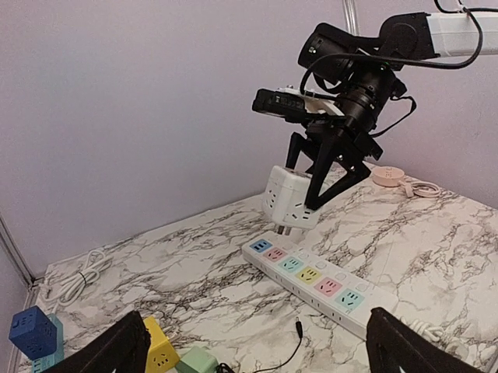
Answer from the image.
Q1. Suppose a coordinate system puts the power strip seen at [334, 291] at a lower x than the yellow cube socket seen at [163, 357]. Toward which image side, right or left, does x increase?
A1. Left.

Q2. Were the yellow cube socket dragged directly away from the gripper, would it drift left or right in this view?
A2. Left.

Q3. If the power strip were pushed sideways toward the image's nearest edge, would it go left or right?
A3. Right.

